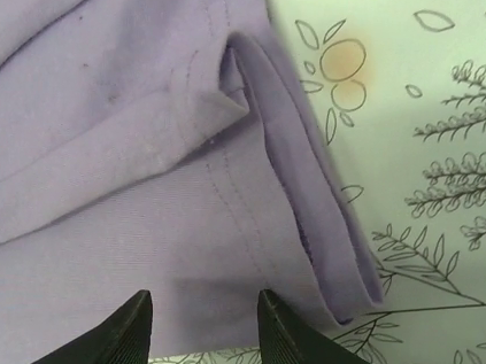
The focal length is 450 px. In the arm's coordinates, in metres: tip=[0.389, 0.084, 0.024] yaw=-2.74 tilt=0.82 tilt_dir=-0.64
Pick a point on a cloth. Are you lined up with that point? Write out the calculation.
Cloth: pixel (140, 150)
Spot straight below the gripper: (216, 294)
Gap right in the picture ≈ -0.024 m
Gap up in the picture ≈ 0.048 m
Picture right, in the arm's axes = (cos(yaw), sin(yaw)) = (cos(-2.74), sin(-2.74)) = (-0.920, -0.391)
Picture up, in the arm's axes = (-sin(yaw), cos(yaw)) = (0.391, -0.920)
Move = gap right × picture right + gap up × picture up = -0.024 × (-0.920, -0.391) + 0.048 × (0.391, -0.920) = (0.041, -0.035) m
Goal = tip + move = (0.389, 0.084) + (0.041, -0.035) = (0.430, 0.049) m
Length of the move = √(0.041² + (-0.035)²) = 0.054 m
Lined up (within 0.02 m)? 0.054 ≥ 0.02, so no
